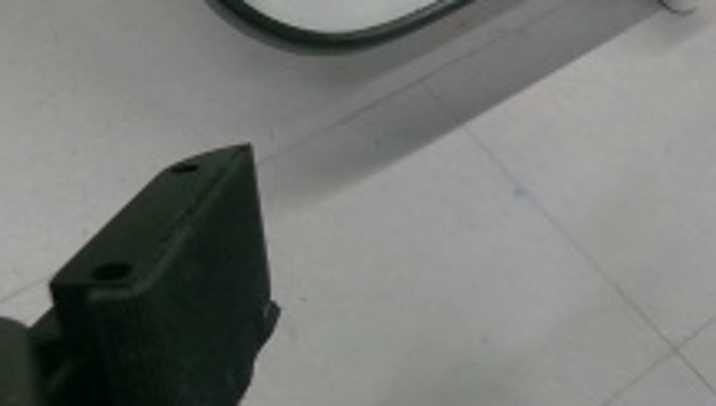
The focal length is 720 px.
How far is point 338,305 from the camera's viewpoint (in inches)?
6.15

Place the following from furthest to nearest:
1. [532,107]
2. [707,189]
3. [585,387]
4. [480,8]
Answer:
1. [480,8]
2. [532,107]
3. [707,189]
4. [585,387]

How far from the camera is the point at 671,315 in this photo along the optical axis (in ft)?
0.471

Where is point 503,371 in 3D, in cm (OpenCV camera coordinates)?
(3.0, 3.4, 14.2)

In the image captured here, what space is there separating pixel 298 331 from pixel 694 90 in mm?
117

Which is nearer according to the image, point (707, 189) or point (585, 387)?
point (585, 387)

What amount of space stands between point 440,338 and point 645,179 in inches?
2.49

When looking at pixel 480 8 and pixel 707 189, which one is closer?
pixel 707 189

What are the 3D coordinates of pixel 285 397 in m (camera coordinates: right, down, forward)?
(-0.014, 0.039, 0.146)

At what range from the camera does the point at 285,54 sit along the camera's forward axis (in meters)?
0.203

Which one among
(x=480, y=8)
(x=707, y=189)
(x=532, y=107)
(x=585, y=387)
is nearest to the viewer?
(x=585, y=387)

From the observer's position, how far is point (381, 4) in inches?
6.15

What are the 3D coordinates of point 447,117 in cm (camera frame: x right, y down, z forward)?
(2.3, -2.2, 18.3)

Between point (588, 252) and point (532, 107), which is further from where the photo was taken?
point (532, 107)

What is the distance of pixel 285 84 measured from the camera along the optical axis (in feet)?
0.645

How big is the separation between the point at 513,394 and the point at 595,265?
0.036m

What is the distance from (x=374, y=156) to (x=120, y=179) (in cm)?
6.1

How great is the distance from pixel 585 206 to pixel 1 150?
5.70 inches

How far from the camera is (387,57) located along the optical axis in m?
0.198

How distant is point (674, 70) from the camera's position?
0.596ft

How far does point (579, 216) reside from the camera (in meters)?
0.161

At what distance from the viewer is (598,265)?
153 millimetres

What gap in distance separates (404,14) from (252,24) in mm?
32
